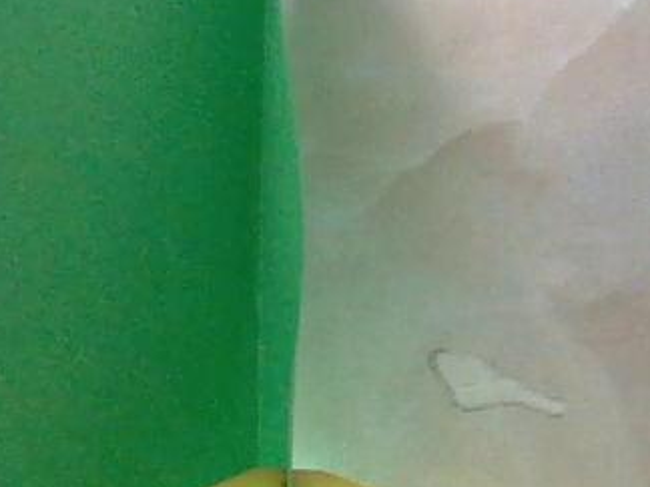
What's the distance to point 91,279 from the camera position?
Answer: 9.7 cm
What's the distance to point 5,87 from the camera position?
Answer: 8.8 cm
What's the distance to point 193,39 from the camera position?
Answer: 10.3 cm
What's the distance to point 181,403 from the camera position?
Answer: 10.8 cm
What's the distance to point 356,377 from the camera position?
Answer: 10.6 cm
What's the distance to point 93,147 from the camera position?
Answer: 9.5 cm
